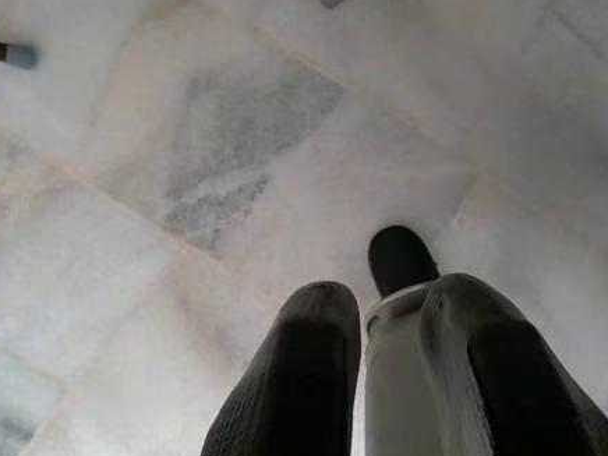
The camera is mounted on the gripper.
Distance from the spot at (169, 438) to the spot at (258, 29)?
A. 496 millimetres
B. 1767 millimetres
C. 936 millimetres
A
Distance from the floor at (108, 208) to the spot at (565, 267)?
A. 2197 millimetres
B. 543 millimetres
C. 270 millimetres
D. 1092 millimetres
B
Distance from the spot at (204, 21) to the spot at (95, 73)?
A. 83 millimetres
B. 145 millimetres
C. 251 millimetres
B
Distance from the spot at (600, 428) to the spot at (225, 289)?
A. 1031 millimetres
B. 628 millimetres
B
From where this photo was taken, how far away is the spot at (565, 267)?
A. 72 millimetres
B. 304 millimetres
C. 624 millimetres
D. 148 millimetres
C
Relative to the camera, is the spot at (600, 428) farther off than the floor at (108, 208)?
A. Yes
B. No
B
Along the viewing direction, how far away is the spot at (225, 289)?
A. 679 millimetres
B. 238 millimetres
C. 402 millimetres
A
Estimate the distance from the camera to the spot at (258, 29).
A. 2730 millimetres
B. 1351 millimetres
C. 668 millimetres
C
